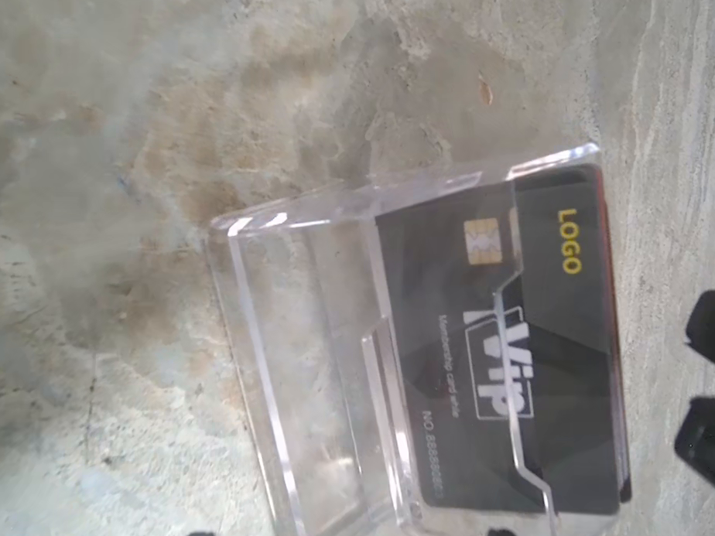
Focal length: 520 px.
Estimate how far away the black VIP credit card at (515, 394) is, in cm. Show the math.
Actual size ≈ 8.9 cm
Edges: (486, 186), (532, 512)
Apparent size = √((532 − 486)² + (512 − 186)²) = 329 px
Distance from the camera = focal length × actual size ÷ apparent size = 520 × 8.9 ÷ 329 = 14.1 cm
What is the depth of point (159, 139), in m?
0.127
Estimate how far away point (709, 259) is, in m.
0.372
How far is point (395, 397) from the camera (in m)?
0.156
